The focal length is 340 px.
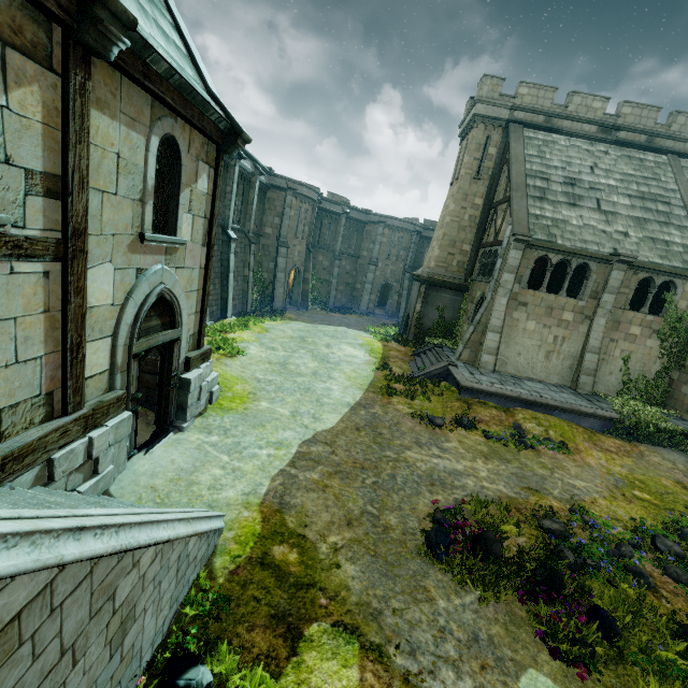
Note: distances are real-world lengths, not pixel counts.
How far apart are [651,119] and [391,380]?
21.7 meters

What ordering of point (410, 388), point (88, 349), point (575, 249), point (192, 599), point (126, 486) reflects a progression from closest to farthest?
point (192, 599) < point (88, 349) < point (126, 486) < point (410, 388) < point (575, 249)

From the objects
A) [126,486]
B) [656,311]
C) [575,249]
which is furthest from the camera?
[656,311]

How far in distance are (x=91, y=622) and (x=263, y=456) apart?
5.96m

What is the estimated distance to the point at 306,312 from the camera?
1235 inches

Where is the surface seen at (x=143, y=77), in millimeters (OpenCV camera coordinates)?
(-3126, -4148, 5363)

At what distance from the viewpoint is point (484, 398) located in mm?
14797

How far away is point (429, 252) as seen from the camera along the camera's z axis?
25484 mm

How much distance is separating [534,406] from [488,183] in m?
14.4

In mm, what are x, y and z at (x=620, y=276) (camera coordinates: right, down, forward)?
(13240, -3214, 16453)

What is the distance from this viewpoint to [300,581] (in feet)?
18.6

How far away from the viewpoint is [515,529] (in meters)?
7.61

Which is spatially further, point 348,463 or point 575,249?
point 575,249

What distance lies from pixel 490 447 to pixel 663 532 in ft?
14.8

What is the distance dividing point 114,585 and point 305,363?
13.5m

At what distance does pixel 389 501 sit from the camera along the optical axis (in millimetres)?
8039

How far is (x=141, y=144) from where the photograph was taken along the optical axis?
5930 mm

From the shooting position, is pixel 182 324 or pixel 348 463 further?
pixel 348 463

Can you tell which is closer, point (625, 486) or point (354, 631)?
point (354, 631)

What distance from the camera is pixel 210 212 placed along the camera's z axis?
28.8ft

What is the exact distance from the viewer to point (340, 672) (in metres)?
4.54

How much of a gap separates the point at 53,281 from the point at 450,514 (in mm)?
8653

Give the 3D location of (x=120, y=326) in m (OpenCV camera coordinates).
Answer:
(-4.09, -0.33, 6.31)
